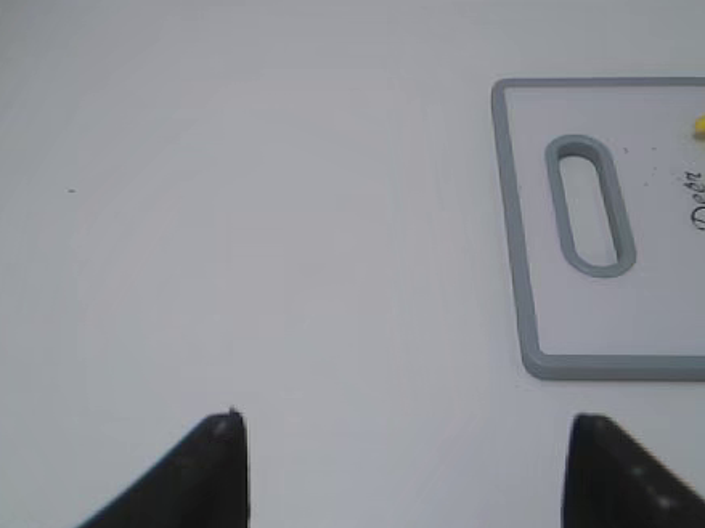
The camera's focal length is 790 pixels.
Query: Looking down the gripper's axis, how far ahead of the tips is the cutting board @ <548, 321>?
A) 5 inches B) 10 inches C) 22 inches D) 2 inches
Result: B)
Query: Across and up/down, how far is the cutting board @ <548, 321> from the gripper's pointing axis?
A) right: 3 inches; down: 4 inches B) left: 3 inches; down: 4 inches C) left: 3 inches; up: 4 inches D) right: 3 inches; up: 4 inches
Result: A)
